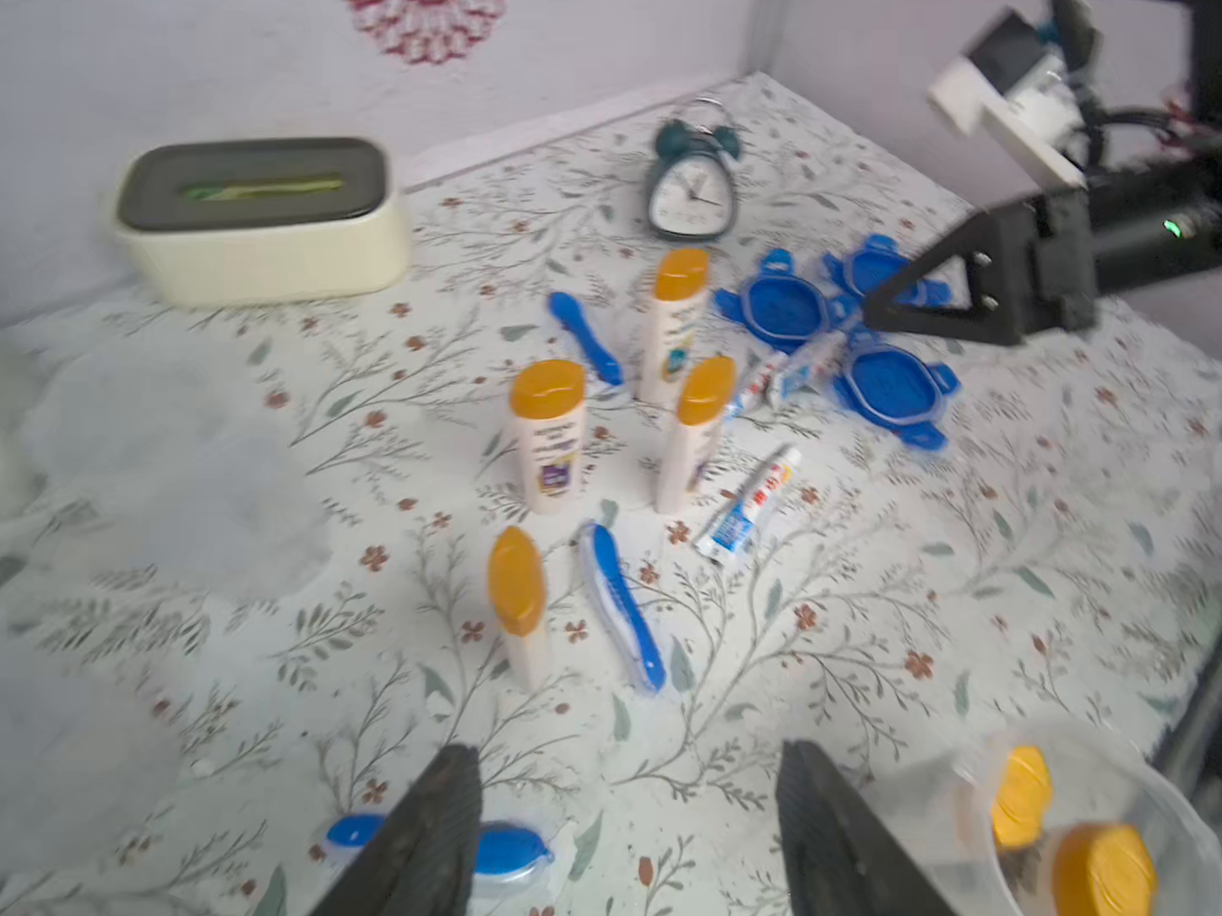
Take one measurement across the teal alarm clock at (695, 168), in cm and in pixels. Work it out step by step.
Actual size: about 7.1 cm
Endpoints: (653, 165), (731, 172)
Size in the image = sqrt((731 - 653)^2 + (172 - 165)^2) = 78 px
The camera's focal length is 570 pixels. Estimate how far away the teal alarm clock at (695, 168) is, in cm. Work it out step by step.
Distance = focal length * actual size / size in the image = 570 * 7.1 / 78 = 51.9 cm
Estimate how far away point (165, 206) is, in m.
0.400
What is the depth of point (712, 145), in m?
0.499
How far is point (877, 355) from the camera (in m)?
0.490
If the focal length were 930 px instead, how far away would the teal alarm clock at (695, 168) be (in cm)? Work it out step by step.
Distance = focal length * actual size / size in the image = 930 * 7.1 / 78 = 84.7 cm
